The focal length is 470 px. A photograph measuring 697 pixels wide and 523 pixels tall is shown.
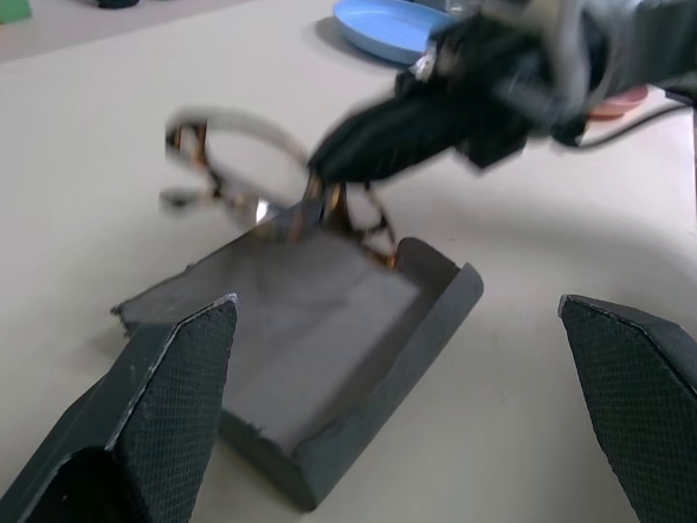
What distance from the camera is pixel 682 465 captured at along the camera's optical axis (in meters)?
0.063

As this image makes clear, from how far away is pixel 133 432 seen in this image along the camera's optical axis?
0.060 m

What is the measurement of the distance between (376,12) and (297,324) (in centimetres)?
57.2

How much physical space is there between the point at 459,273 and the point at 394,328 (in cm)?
4.7

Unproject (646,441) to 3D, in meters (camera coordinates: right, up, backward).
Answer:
(0.047, -0.028, -0.071)

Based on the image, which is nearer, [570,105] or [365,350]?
[570,105]

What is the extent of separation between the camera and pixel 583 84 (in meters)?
0.190

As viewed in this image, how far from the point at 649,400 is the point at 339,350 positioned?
0.181 metres

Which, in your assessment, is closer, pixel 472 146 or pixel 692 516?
pixel 692 516

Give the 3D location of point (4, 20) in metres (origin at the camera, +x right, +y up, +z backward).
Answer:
(-0.346, 0.243, -0.474)

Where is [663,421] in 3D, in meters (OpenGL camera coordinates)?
(0.047, -0.024, -0.067)

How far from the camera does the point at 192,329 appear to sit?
0.080 metres

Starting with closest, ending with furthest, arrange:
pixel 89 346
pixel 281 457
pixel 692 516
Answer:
pixel 692 516
pixel 281 457
pixel 89 346

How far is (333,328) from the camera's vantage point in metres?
0.252

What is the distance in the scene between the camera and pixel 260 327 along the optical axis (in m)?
0.243

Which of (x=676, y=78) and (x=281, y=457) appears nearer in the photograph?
(x=281, y=457)

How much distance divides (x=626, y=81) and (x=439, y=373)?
0.553ft

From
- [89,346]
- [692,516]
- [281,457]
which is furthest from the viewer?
[89,346]

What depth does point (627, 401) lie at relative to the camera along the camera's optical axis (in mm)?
76

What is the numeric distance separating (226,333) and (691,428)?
8.1 centimetres

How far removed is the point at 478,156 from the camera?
21.5cm

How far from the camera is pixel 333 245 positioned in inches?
11.80

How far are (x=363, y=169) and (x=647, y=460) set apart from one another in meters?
0.156
